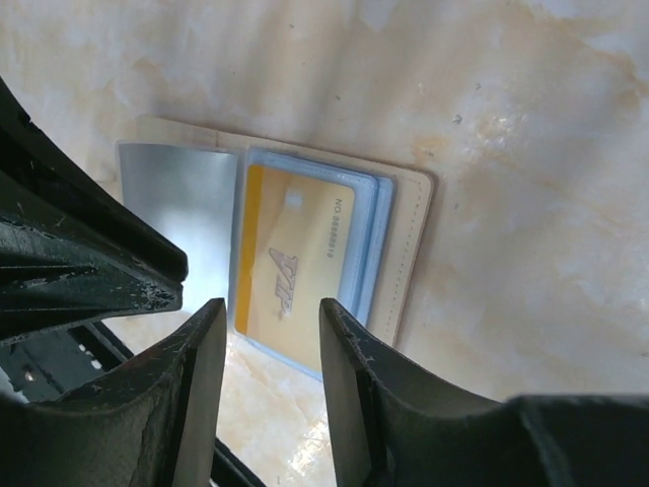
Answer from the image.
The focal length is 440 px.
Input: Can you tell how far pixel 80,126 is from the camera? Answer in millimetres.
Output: 260 millimetres
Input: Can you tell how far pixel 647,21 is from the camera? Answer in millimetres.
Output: 130 millimetres
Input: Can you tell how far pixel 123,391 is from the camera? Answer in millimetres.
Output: 70 millimetres
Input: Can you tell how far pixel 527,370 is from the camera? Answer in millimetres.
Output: 167 millimetres
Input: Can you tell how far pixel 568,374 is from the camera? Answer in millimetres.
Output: 161 millimetres
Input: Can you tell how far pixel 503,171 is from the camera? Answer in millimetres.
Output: 156 millimetres
